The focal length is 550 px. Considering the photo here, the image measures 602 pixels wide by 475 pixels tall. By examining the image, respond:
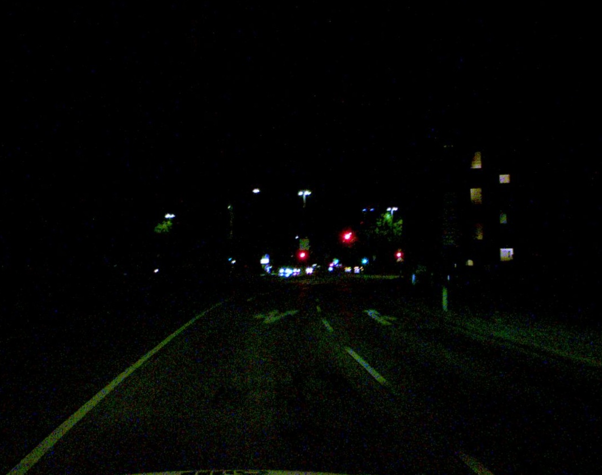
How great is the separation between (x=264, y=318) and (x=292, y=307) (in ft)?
16.7

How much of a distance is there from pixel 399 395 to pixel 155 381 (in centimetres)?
313

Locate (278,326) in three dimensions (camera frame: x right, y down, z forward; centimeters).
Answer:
(-59, 231, 1452)

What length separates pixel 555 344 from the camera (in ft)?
34.0

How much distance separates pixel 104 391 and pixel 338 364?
3.80 m

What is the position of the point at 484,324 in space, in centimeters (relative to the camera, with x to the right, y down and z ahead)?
(433, 207, 1392)

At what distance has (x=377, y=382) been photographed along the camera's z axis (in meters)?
7.51

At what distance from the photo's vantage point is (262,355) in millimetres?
9633

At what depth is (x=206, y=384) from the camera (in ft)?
23.7

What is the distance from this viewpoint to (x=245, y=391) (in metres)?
6.80

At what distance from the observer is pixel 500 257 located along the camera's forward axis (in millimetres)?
45470

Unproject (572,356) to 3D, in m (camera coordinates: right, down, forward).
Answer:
(4.24, 1.87, 9.38)

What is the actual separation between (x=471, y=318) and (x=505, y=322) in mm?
1333

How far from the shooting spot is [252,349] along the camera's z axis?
1039cm

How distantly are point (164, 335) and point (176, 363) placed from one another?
3558 millimetres

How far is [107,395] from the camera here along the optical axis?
6.32 metres

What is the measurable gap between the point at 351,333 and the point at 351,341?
5.23 feet

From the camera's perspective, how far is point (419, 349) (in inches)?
415
